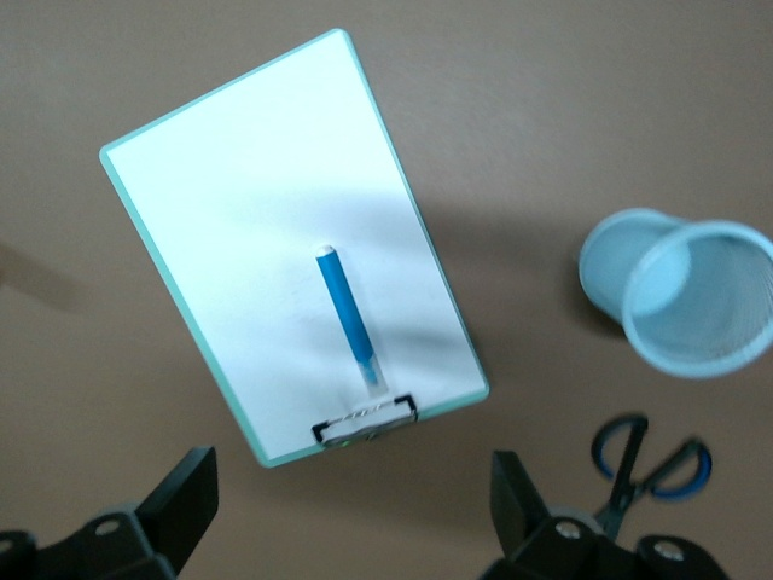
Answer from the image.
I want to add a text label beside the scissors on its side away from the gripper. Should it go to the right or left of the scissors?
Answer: Right.
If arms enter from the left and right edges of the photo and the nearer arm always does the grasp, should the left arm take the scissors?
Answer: No.
